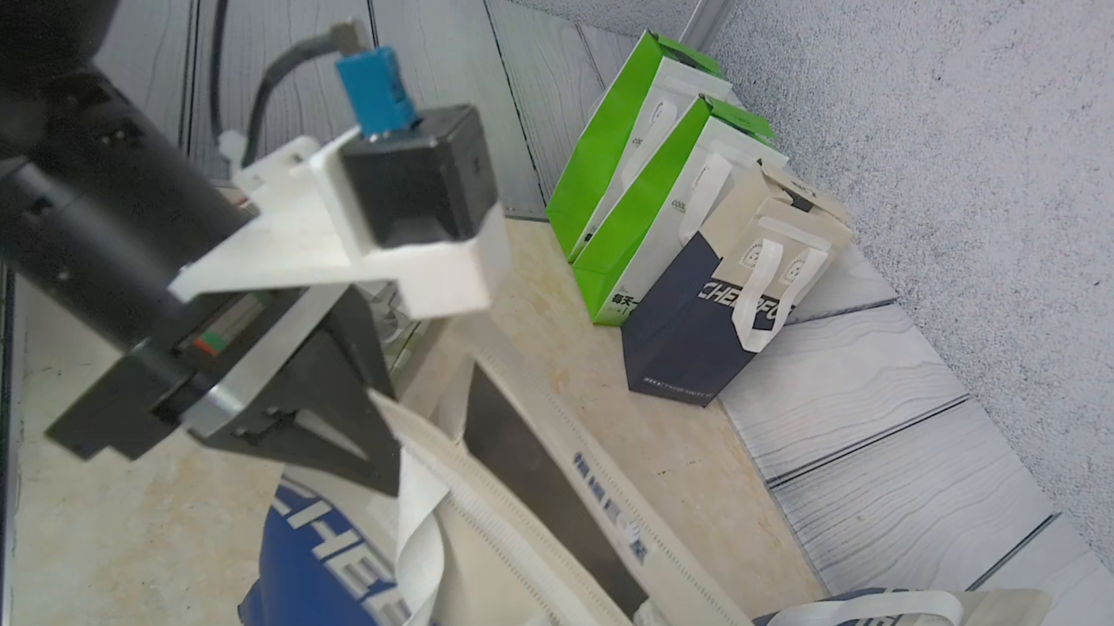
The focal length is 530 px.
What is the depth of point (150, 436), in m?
0.17
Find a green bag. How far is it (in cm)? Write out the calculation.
Position in the image: (666, 73)
Edge pixels: (548, 204), (702, 54)
Size in pixels = sqrt((702 - 548)^2 + (204 - 54)^2) = 215 px
Real size: about 26.1 cm
Distance = focal length * real size / size in pixels = 530 * 26.1 / 215 = 64.3 cm
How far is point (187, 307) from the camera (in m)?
0.16
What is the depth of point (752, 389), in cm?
69.6
